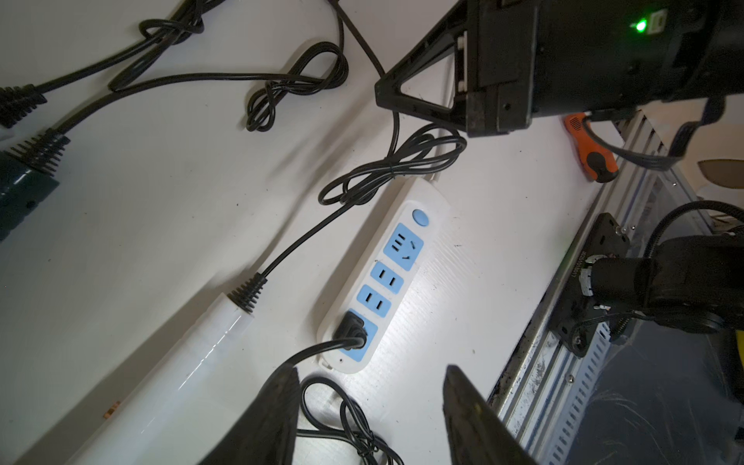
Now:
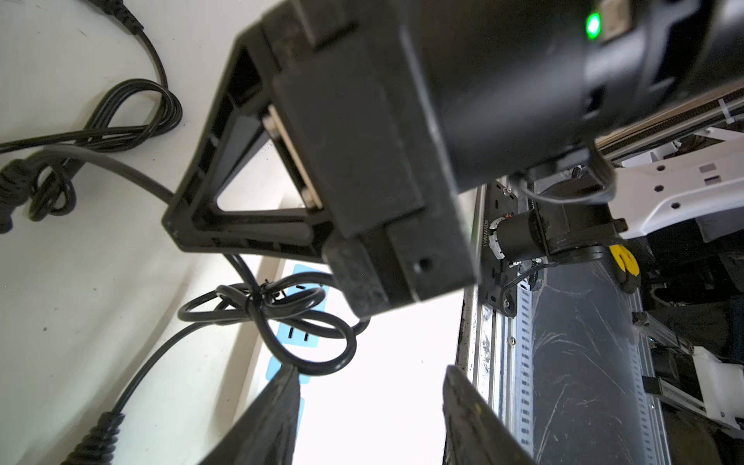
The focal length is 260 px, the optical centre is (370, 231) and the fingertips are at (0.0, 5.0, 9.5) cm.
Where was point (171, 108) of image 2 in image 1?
[341, 70]
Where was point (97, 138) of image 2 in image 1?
[292, 82]
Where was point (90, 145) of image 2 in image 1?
[287, 86]
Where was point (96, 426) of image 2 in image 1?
[253, 279]
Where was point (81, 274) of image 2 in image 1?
[262, 177]
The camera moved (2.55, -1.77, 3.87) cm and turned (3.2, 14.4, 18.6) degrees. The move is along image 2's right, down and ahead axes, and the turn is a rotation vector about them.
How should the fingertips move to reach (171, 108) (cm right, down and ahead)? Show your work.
In image 1: (341, 70)
Lens distortion: small, but non-square pixels can throw off triangulation
Estimated depth ≈ 21.4 cm
Right of the camera ≈ -16.5 cm
Down from the camera ≈ -9.5 cm
Offset = (right, down, depth) - fingertips = (-16.5, -9.5, 21.4) - (0.0, 5.0, 9.5) = (-16.5, -14.5, 11.9) cm
Is that point where the fingertips would close? no
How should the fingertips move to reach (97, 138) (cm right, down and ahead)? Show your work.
In image 1: (292, 82)
Lens distortion: small, but non-square pixels can throw off triangulation
Estimated depth ≈ 18.2 cm
Right of the camera ≈ -19.2 cm
Down from the camera ≈ -6.1 cm
Offset = (right, down, depth) - fingertips = (-19.2, -6.1, 18.2) - (0.0, 5.0, 9.5) = (-19.2, -11.1, 8.7) cm
Is that point where the fingertips would close? no
